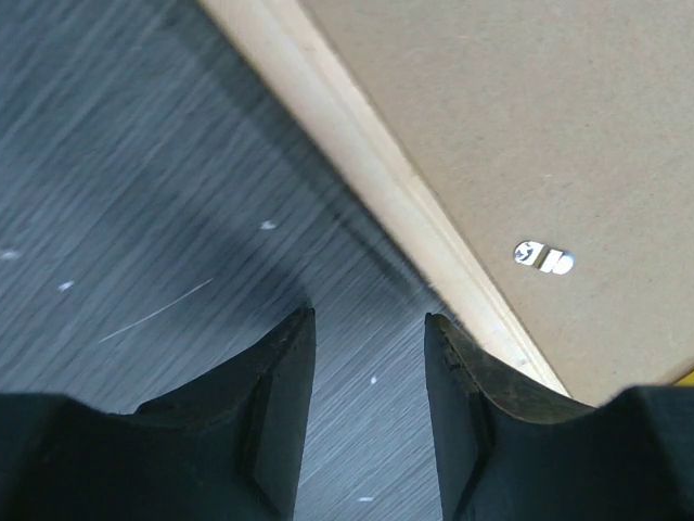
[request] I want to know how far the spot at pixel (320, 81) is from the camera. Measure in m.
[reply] about 0.117 m
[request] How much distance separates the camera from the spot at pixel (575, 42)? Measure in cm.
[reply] about 12.4 cm
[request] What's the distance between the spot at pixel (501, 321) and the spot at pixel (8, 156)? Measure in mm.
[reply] about 154 mm
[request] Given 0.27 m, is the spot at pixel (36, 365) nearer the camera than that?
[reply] yep
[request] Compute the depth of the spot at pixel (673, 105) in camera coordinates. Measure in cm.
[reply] about 14.0 cm
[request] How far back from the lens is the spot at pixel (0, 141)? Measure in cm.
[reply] about 11.0 cm
